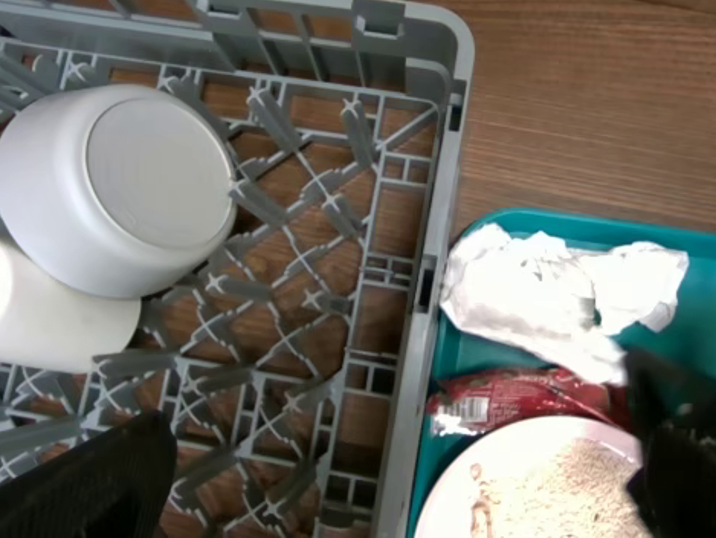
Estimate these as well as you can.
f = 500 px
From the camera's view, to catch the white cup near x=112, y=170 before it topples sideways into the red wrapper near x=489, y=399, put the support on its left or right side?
right
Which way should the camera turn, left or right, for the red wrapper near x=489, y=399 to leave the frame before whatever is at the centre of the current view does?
left
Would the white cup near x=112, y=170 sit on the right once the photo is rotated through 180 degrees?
yes
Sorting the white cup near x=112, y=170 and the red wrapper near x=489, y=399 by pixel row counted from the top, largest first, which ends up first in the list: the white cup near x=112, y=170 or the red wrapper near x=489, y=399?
the red wrapper
